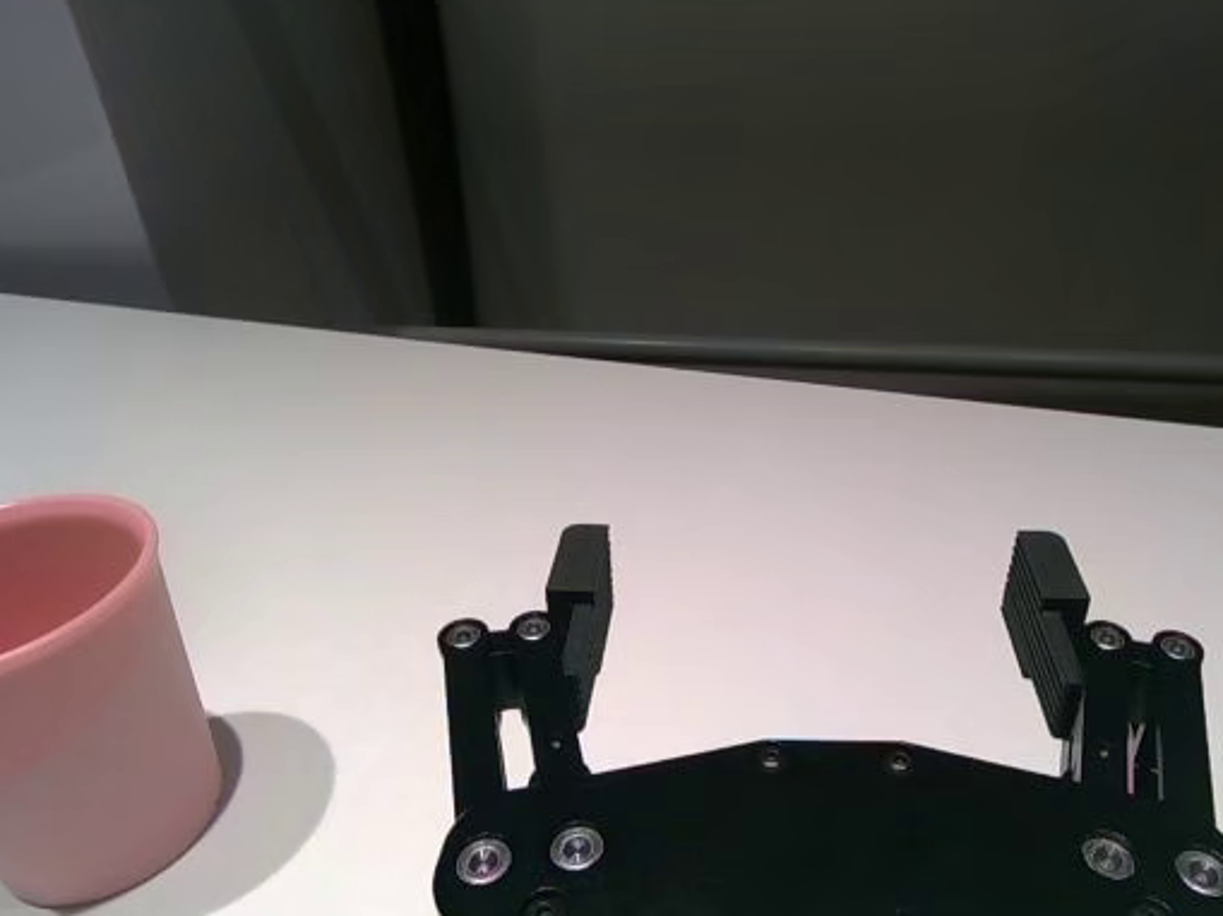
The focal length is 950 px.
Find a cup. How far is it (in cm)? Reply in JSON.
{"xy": [75, 696], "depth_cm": 20.4}
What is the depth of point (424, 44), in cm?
89.1
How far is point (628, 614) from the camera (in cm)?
32.7
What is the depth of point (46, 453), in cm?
41.5
